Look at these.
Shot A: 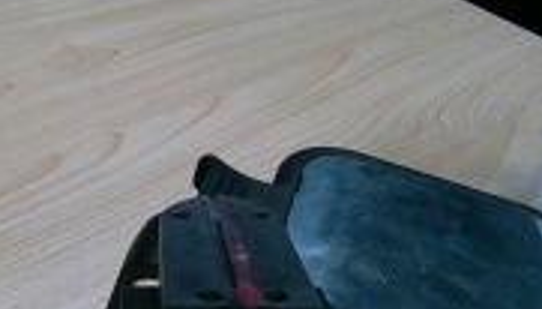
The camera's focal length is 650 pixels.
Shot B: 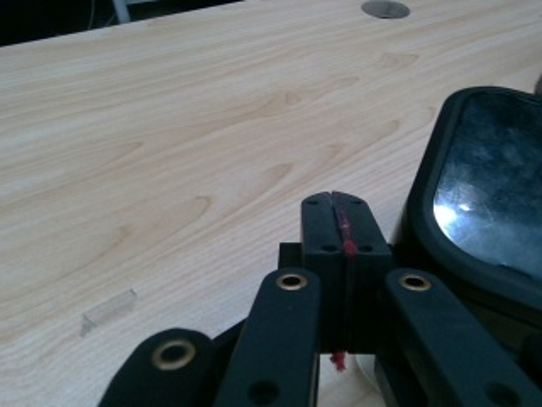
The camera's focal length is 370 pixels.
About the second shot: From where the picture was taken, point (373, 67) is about 28.7 cm away.
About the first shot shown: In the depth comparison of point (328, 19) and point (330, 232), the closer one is point (330, 232).
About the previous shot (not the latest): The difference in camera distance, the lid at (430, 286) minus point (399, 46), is -32.4 cm.
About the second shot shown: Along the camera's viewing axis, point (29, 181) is 20.8 cm out.
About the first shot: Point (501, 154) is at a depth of 36.2 cm.
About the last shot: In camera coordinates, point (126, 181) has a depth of 20.5 cm.
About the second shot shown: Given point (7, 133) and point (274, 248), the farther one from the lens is point (7, 133).
